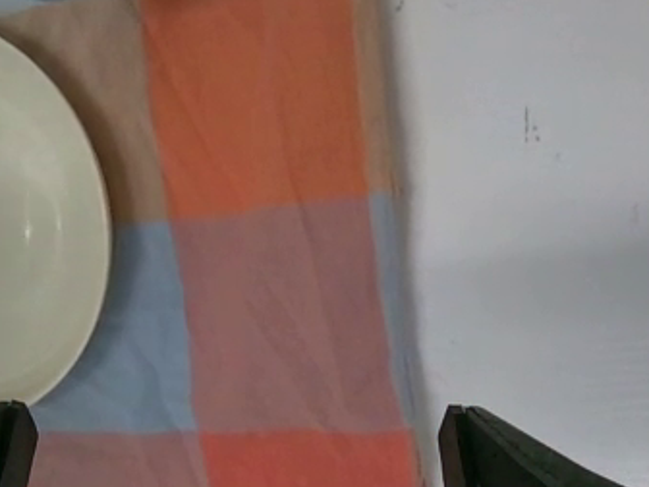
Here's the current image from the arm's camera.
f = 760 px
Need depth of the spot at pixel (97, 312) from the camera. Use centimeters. Roughly 34.3 centimeters.
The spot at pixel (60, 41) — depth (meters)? Roughly 0.355 meters.
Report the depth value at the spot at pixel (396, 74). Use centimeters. Roughly 33.1 centimeters.
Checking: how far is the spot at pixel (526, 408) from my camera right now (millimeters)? Roughly 328 millimeters.
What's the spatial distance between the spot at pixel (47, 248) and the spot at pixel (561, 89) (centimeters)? Roughly 24.4 centimeters.
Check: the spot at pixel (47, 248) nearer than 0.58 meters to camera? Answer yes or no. Yes.
